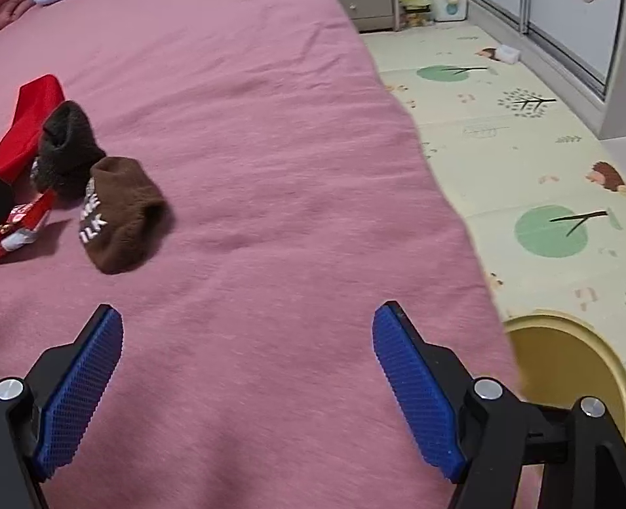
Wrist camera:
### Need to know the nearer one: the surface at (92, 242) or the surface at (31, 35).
The surface at (92, 242).

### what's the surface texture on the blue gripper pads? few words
small raised bumps or ridges

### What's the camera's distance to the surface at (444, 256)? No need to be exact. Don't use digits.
Nine inches.

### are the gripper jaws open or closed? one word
open

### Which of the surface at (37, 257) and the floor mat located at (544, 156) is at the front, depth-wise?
The surface at (37, 257).

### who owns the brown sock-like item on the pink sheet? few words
can't tell from the photo

